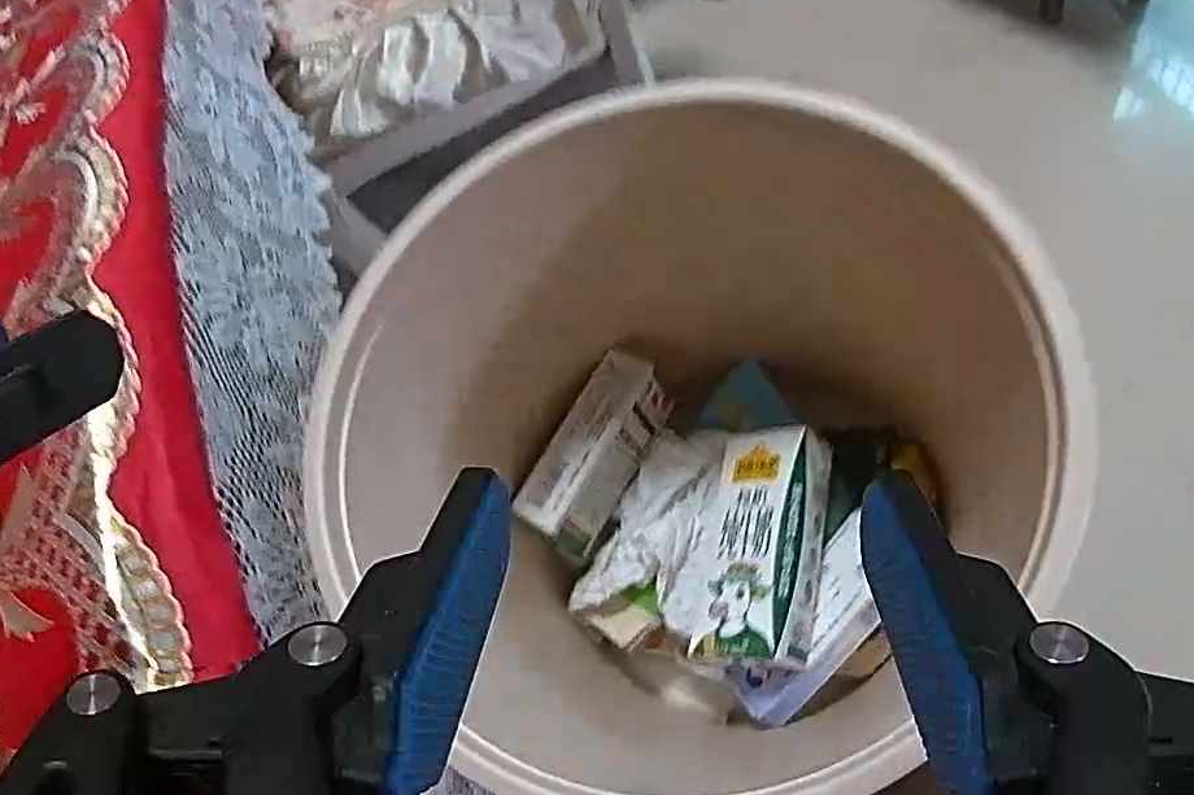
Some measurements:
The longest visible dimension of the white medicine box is 10.6cm.
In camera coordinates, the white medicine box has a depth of 41.0cm.
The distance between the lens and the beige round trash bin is 32.2cm.
